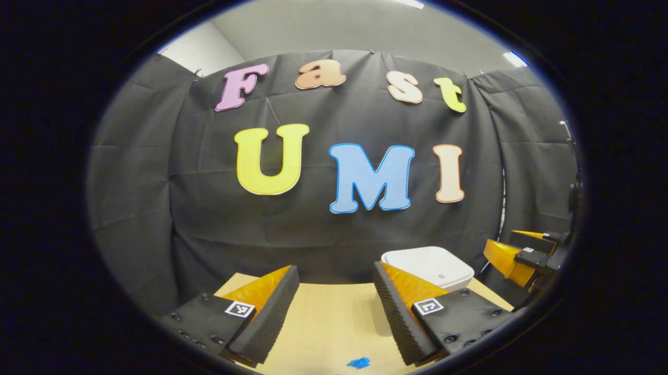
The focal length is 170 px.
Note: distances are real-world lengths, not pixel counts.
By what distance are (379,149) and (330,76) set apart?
50.1 cm

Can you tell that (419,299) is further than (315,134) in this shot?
No

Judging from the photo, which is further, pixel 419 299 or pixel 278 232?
pixel 278 232

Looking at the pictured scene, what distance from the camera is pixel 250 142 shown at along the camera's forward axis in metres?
0.685

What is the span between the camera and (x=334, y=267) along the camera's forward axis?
721 mm

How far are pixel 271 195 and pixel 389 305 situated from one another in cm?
69.7

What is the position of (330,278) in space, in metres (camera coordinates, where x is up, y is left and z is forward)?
(-0.491, 0.021, 0.721)

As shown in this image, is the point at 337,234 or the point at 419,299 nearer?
the point at 419,299

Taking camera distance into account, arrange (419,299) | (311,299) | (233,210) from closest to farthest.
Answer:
(419,299)
(311,299)
(233,210)

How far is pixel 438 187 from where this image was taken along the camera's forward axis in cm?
71.4

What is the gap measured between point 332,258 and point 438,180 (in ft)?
2.193

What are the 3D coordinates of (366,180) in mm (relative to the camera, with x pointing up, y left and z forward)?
(51, -137, 710)

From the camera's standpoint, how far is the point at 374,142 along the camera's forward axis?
698 millimetres

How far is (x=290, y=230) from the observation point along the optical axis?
0.709m

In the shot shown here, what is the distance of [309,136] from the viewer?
2.276 ft

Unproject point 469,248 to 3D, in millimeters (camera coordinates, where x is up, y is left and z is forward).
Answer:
(-401, -839, 721)

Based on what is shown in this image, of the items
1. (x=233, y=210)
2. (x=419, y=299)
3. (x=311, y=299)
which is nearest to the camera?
(x=419, y=299)

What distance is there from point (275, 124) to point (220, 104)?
410mm

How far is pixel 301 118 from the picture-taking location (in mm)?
681

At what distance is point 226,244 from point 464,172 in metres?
1.338

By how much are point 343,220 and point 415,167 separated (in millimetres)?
434

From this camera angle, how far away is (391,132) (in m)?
0.696

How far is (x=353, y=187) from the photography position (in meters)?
0.715
